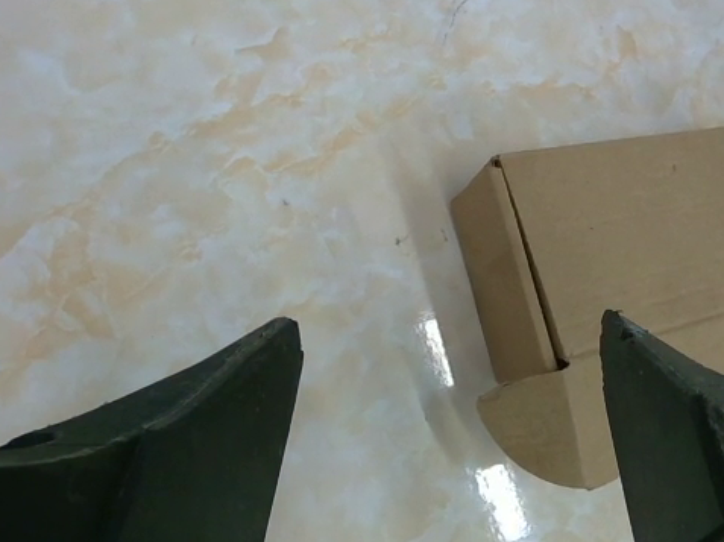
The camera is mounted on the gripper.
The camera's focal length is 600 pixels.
[request] How far forward, along the gripper's axis, is the box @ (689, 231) from the tips of the jaws?
A: 10 cm
B: 5 cm
[reply] A
[request] What's the sideways correction so the jaws line up with the box?
A: left by 11 cm
B: right by 11 cm
[reply] B
